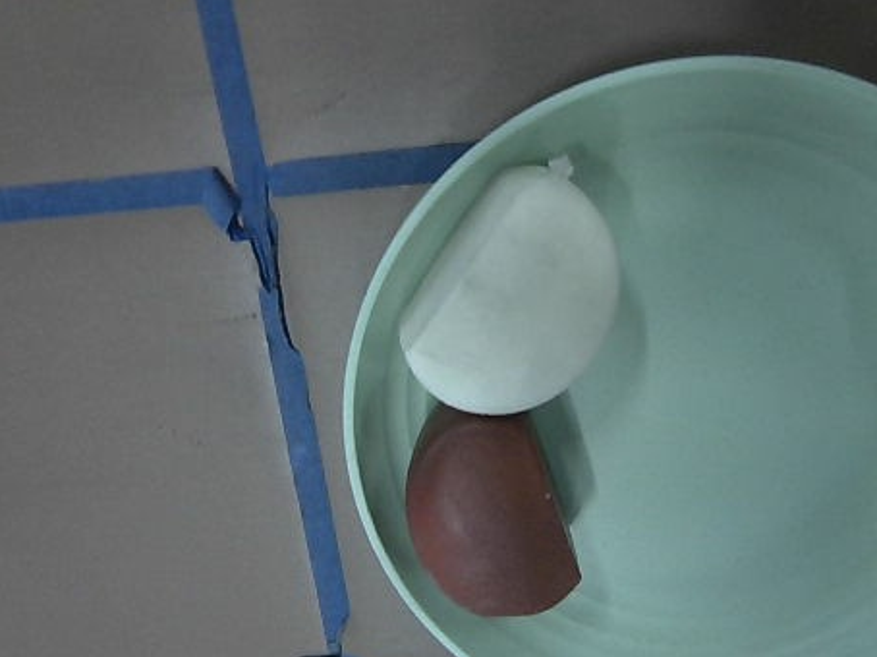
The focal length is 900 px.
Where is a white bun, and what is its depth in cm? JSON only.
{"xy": [510, 304], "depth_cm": 22.0}
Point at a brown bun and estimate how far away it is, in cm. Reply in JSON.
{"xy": [489, 516], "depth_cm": 23.7}
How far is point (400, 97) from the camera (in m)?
0.248
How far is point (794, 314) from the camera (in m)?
0.256
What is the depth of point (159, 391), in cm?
27.9
